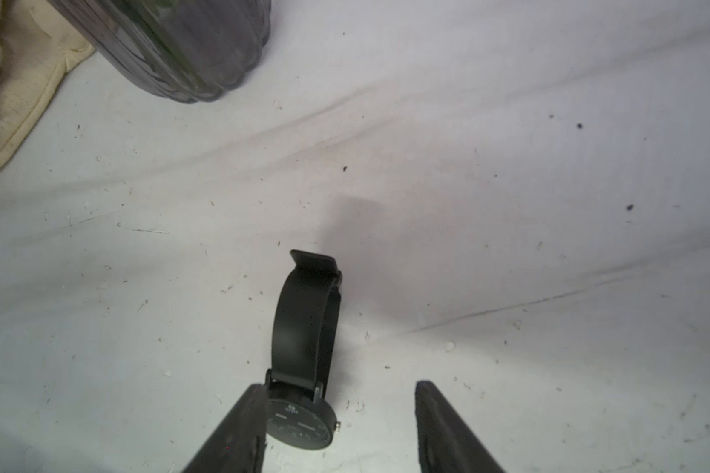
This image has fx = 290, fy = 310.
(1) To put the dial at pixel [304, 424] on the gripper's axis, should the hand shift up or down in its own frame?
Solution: Down.
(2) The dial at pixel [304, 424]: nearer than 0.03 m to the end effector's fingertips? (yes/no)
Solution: No.
